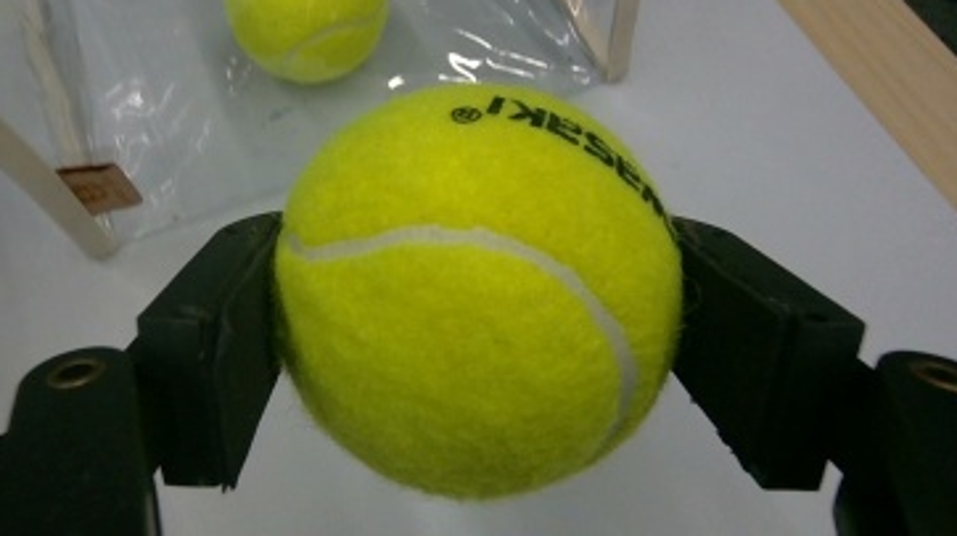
> where is the tennis ball @ x=479, y=257 relative to the small brown tag @ x=99, y=183 in camera left/right, up/down, forward/back terms? Measure in inches. Use signs: + is right and down and forward.
4.4, 0.6, -4.7
> Is the tennis ball thinner than 5.1 in in width?
Yes.
